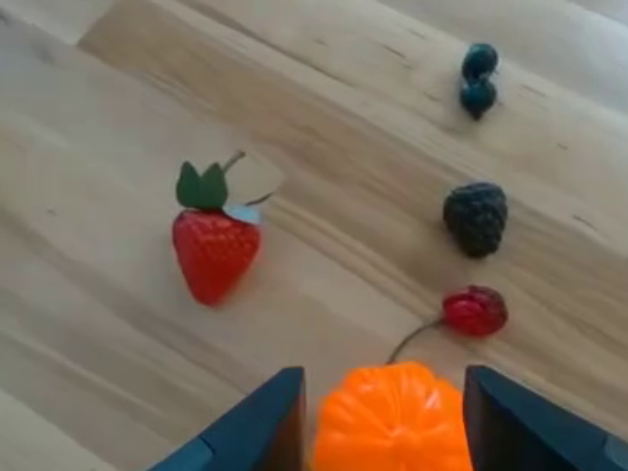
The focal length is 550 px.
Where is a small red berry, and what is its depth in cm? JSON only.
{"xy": [473, 308], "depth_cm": 19.0}
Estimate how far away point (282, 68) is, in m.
0.239
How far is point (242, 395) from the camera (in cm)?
19.7
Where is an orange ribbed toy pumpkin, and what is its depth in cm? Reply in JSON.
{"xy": [390, 465], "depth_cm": 14.9}
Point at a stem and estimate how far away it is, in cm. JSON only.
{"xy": [436, 321], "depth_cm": 20.4}
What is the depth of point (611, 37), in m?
0.240
